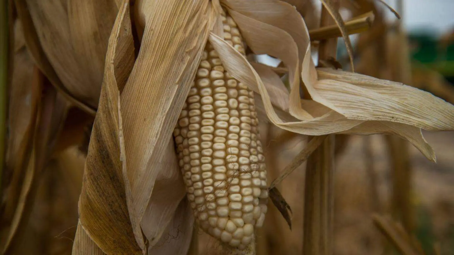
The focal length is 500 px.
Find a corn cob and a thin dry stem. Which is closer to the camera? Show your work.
Corn cob: pixel (222, 150), depth: about 31.7 cm
Thin dry stem: pixel (349, 27), depth: about 38.9 cm
Compare the depths: 31.7 < 38.9
Closer: corn cob
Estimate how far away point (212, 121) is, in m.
0.320
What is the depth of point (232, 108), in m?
0.324
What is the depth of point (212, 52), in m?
0.330
